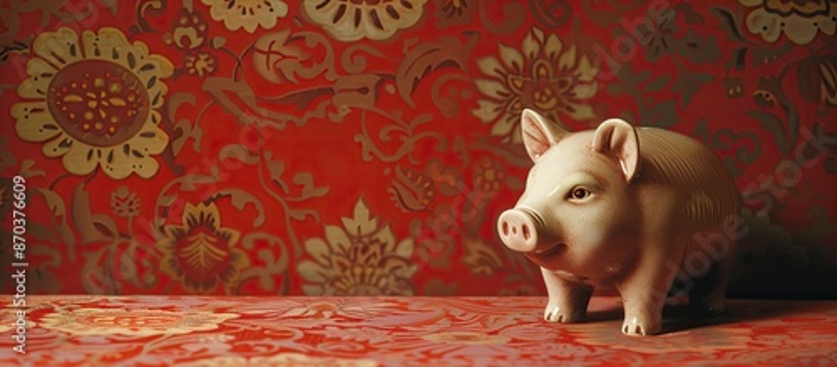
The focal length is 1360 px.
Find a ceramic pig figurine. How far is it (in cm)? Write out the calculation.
Location: (623, 218)
Endpoints: (526, 190), (734, 250)
Span in pixels = √((734 − 526)² + (250 − 190)²) = 216 px
Real span ≈ 12.5 cm
Depth = focal length × real span ÷ span in pixels = 1360 × 12.5 ÷ 216 = 78.7 cm
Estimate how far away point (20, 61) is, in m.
0.935
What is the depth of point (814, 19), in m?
0.925
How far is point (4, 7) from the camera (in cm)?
93.4
